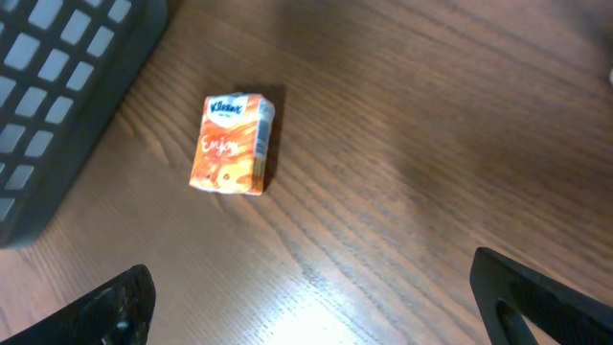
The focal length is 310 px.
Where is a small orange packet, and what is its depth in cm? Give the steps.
Position in the image: (228, 169)
Edge pixels: (225, 192), (240, 94)
Apparent span = √((240 - 225)² + (192 - 94)²) = 99 px
True span ≈ 7.6 cm
Distance from the camera = focal length × true span / apparent span = 310 × 7.6 / 99 = 23.8 cm
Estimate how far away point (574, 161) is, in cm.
17.5
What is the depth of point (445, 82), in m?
0.21
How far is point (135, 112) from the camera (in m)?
0.32
